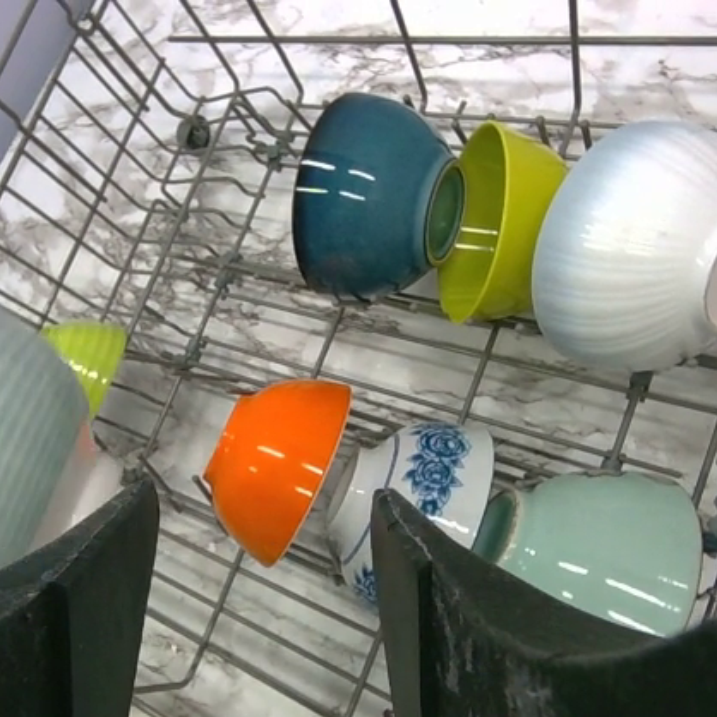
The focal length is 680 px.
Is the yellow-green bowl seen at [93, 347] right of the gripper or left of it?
To line up with the yellow-green bowl seen at [93, 347], the gripper must shift left.
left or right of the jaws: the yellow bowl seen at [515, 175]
The lateral correction needed for the yellow bowl seen at [515, 175] is to the right.
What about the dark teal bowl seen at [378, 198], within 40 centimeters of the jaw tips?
Yep.
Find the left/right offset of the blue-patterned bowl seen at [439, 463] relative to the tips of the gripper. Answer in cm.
The side-to-side move that centers the gripper on the blue-patterned bowl seen at [439, 463] is 7.9 centimeters right.
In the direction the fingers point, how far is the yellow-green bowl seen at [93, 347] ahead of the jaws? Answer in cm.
Along where the gripper points, the separation between its tips and the yellow-green bowl seen at [93, 347] is 26.3 centimeters.
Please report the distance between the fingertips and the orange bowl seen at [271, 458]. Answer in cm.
The straight-line distance between the gripper tips and the orange bowl seen at [271, 458] is 20.6 centimeters.
